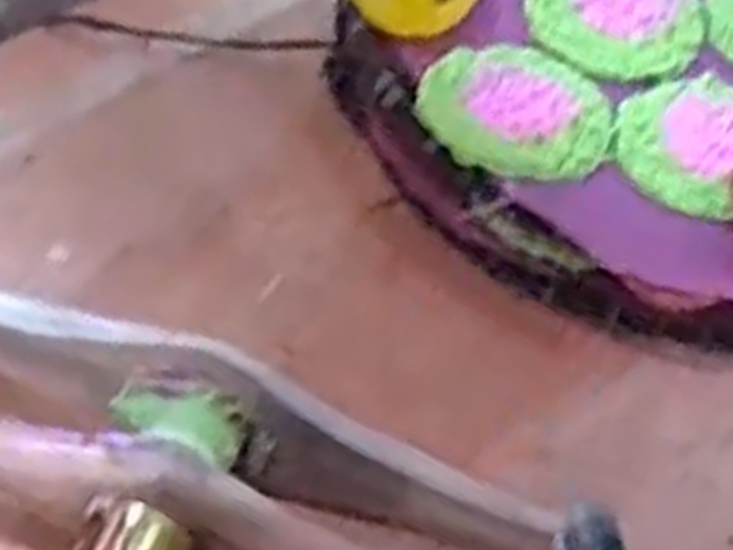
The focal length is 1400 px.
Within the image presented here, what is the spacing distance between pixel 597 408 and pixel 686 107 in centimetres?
14.0

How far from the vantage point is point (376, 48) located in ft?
2.034

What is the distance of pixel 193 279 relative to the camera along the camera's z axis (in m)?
0.589

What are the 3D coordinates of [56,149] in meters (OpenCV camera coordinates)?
(-0.136, -0.056, 0.639)

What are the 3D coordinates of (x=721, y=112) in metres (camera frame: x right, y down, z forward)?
(0.153, -0.070, 0.590)

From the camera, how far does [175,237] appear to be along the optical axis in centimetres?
60.2

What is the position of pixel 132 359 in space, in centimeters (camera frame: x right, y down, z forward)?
(-8.0, 2.9, 49.8)

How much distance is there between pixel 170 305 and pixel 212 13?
0.638 ft

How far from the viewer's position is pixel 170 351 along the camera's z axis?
48.9 centimetres

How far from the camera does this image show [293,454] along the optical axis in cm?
51.4

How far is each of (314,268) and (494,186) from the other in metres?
0.083

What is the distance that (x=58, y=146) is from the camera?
64.1 cm

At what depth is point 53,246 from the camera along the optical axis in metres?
0.608

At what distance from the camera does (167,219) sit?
609 mm

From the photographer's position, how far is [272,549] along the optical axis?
1.546 ft
